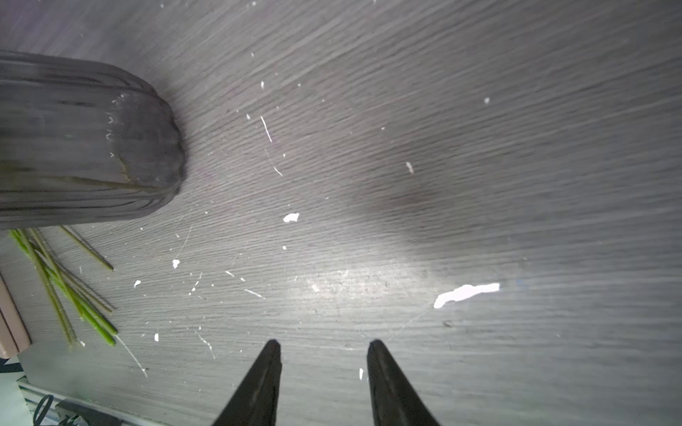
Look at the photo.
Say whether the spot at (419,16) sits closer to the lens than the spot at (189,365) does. yes
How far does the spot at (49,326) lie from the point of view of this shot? 0.396 m
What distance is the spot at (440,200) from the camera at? 0.125 m
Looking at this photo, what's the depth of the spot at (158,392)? 0.299 m
